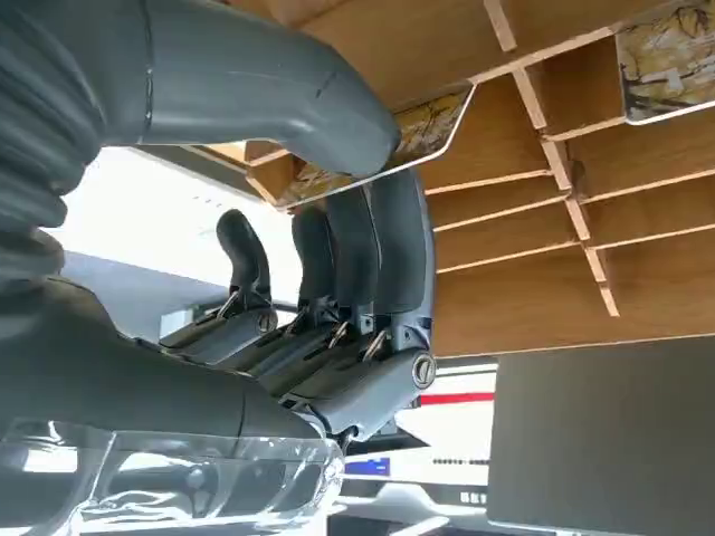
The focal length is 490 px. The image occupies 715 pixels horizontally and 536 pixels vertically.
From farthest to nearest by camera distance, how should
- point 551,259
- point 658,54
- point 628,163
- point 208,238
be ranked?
1. point 208,238
2. point 551,259
3. point 628,163
4. point 658,54

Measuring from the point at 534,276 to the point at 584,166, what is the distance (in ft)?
0.285

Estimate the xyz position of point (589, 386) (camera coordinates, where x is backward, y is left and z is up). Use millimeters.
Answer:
(-285, -142, -73)

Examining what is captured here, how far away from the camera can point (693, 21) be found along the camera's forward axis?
97 mm

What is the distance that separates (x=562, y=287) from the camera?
0.720ft

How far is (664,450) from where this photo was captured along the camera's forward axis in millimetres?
245

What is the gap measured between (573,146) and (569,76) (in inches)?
0.97

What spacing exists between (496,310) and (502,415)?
10.8 cm

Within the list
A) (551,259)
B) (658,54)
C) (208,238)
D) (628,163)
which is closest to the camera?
(658,54)

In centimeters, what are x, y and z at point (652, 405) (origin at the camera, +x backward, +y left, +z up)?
(-25.9, -16.7, -7.8)

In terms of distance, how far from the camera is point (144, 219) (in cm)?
37.6

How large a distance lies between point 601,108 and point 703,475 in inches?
8.29

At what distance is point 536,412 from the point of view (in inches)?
11.65

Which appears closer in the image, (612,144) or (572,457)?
(612,144)

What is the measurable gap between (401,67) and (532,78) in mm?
38

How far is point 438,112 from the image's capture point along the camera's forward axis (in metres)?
0.125

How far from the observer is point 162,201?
0.339 m

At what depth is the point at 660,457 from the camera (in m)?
0.245

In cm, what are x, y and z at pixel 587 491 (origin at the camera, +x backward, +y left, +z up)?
(-25.7, -12.8, -12.5)

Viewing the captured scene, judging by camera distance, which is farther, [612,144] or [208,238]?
[208,238]

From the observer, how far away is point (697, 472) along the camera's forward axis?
0.232 meters

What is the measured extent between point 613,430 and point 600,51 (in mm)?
217

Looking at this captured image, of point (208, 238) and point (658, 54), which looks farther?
point (208, 238)
